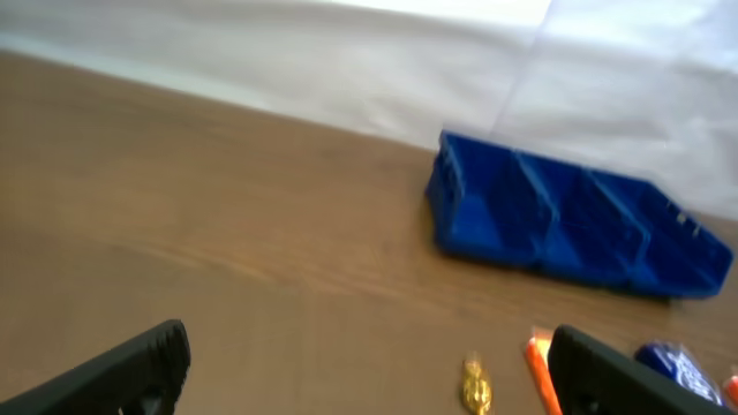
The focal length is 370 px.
If I wanted my jaws lined up with the blue three-compartment tray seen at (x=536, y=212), how far would I slide sideways, in mm? right by 176
Need to align with the gold candy: what's my horizontal and vertical correction, in mm? right by 82 / down by 165
Report the depth value at the blue three-compartment tray. [mm] 393
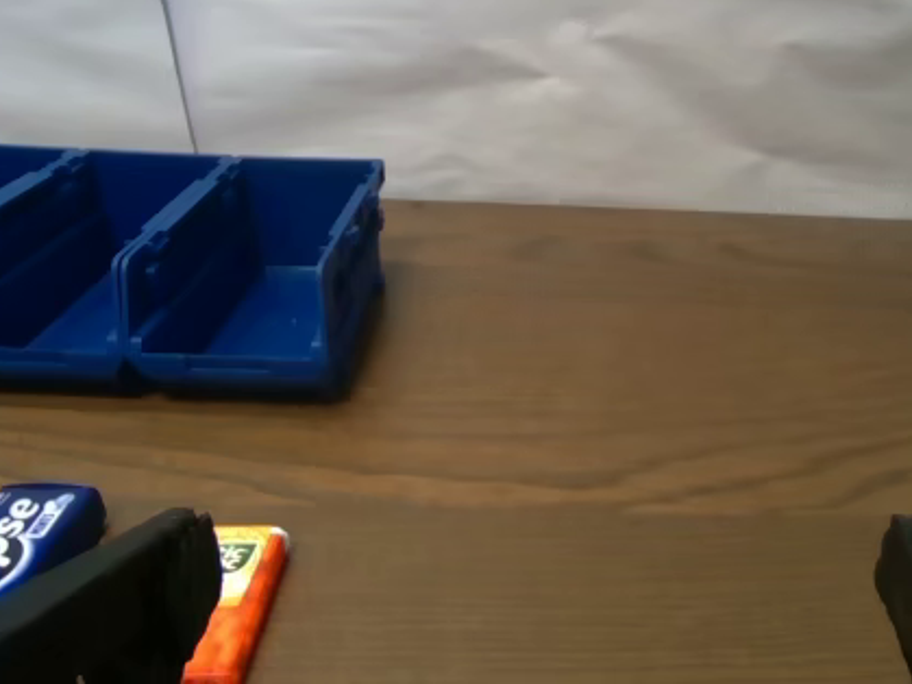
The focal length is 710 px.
If I wanted my jaws lined up with the orange box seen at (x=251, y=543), how far would I slide sideways, in mm? left by 123
Report the depth value at the orange box. [mm] 266
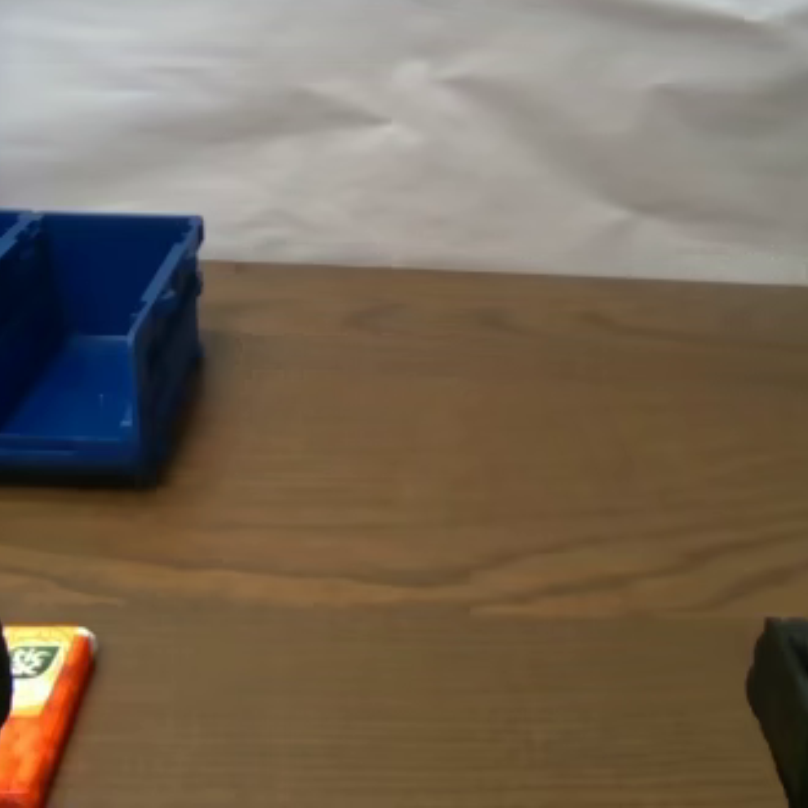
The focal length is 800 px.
If I wanted my jaws lined up with the orange box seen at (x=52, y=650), how far would I slide sideways, in mm? left by 120
Report the depth value at the orange box. [mm] 266
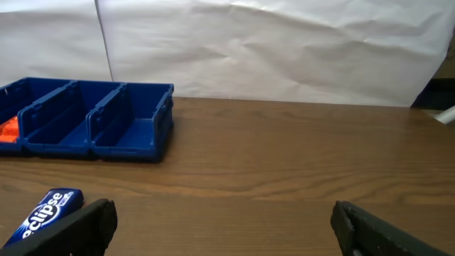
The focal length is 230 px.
If I wanted my jaws lined up with the blue candy pack, how far would I slide sideways, in mm? left by 192
Report the depth value at the blue candy pack. [mm] 257
